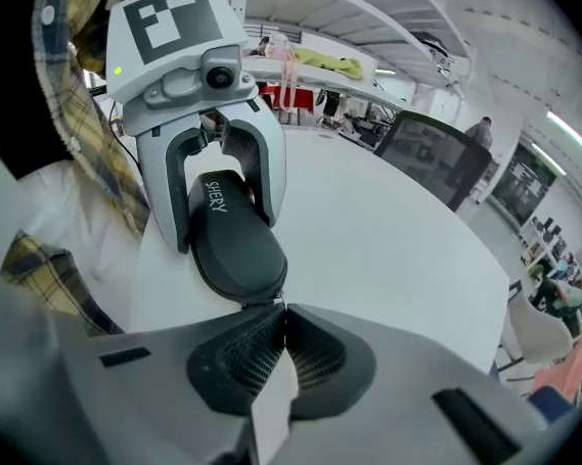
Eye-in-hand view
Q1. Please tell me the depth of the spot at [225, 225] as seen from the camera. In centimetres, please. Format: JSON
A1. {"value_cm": 11.0}

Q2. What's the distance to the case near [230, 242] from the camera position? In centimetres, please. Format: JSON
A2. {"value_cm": 10.3}

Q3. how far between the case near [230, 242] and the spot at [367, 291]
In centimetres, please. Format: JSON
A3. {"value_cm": 15.7}

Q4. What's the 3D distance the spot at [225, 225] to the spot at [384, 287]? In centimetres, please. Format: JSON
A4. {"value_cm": 18.7}

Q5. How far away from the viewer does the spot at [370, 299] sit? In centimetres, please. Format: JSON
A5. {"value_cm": 15.8}

